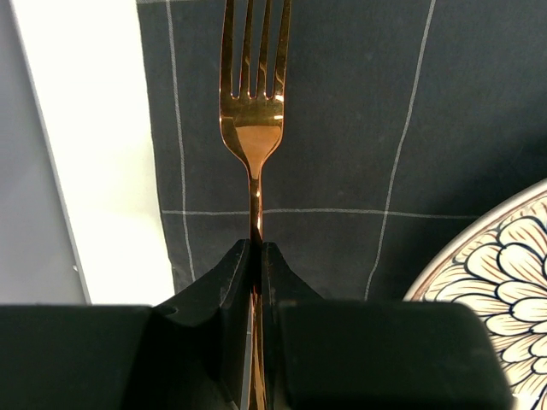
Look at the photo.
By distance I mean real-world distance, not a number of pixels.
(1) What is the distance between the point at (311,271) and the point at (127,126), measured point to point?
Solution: 115 mm
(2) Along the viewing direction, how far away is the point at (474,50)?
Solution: 122 mm
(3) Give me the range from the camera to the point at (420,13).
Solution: 119 mm
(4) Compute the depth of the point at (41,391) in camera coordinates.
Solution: 29 mm
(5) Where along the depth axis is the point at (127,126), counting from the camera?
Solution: 155 mm
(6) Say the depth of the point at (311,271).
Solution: 176 mm
